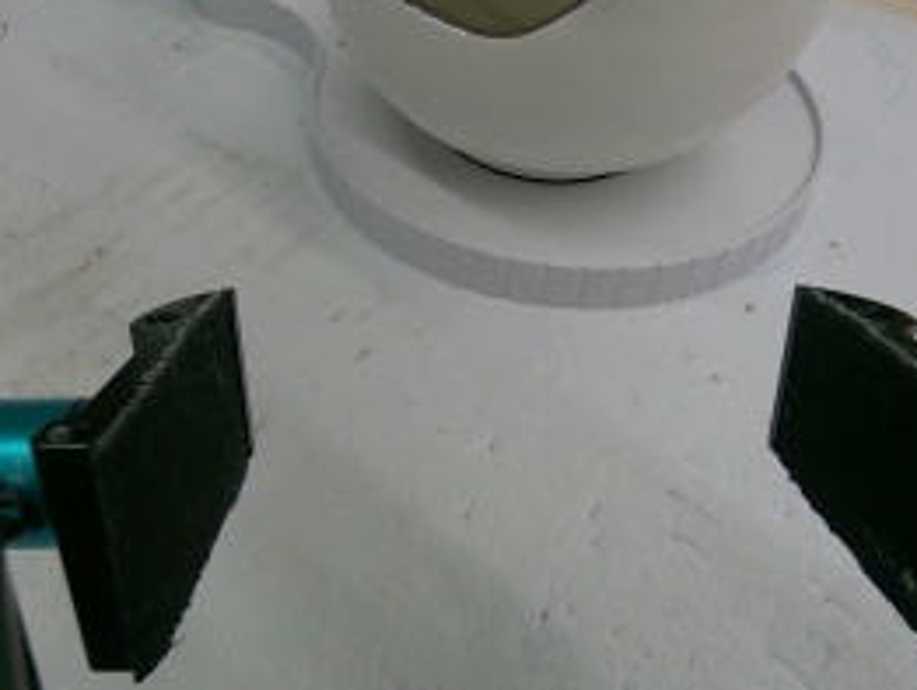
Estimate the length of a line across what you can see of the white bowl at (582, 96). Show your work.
True span ≈ 10.5 cm
Edges: (365, 68), (789, 68)
Apparent span = 789 − 365 = 424 px
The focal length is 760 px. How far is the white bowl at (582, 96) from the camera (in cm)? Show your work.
Depth = focal length × true span / apparent span = 760 × 10.5 / 424 = 18.8 cm
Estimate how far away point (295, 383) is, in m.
0.191
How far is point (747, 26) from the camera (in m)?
0.164
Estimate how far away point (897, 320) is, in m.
0.097
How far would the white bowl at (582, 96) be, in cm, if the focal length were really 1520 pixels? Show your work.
Depth = focal length × true span / apparent span = 1520 × 10.5 / 424 = 37.6 cm
